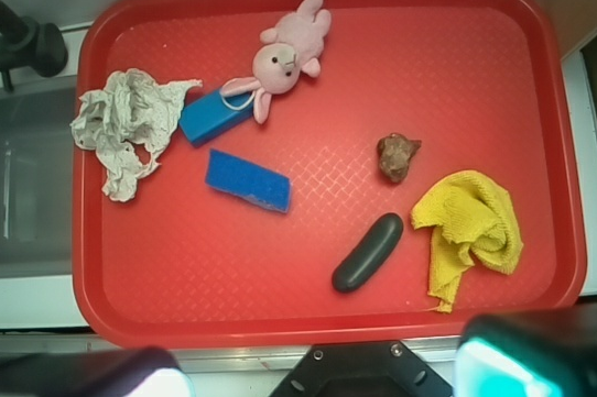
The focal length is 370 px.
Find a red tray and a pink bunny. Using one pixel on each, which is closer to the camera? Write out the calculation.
Red tray: at (442, 62), depth ≈ 29.7 cm
Pink bunny: at (293, 48), depth ≈ 27.0 cm
Comparison: 27.0 < 29.7
Answer: pink bunny
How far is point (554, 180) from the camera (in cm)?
28.6
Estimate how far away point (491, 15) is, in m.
0.30
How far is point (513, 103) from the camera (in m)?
0.29
